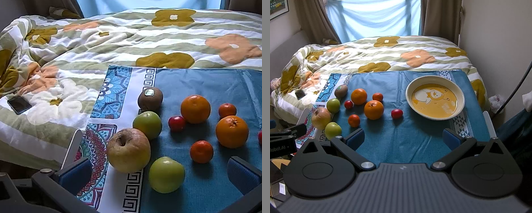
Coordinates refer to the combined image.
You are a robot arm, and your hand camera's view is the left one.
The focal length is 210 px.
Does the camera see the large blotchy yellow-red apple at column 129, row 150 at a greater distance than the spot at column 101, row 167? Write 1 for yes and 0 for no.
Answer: 0
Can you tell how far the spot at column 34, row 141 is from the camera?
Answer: 0.716 meters
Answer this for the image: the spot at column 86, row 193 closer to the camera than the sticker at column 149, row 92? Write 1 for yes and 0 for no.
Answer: 1
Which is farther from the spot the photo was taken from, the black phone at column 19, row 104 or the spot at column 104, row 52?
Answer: The spot at column 104, row 52
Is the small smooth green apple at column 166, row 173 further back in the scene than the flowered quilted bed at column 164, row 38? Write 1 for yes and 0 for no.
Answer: 0
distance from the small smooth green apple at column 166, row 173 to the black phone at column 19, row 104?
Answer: 0.795 meters
